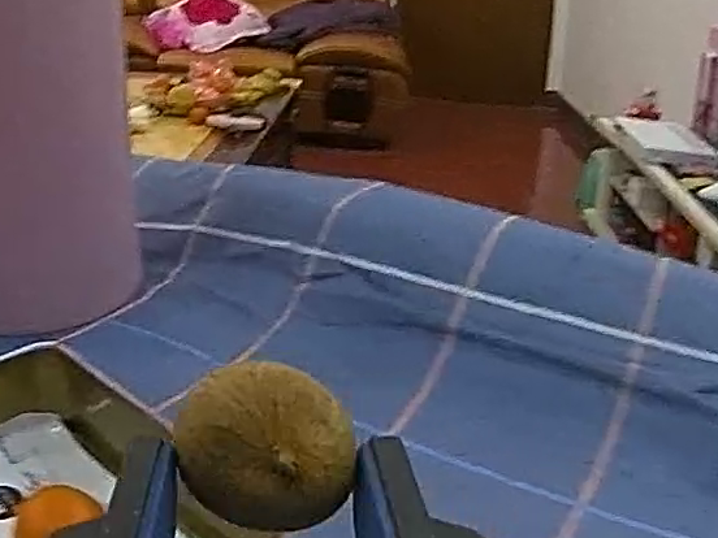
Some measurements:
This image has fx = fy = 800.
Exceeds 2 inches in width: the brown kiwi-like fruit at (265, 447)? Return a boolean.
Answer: false
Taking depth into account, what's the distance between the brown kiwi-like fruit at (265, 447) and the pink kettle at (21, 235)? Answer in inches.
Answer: The distance is about 12.7 inches.
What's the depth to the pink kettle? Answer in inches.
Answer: The depth is 16.1 inches.
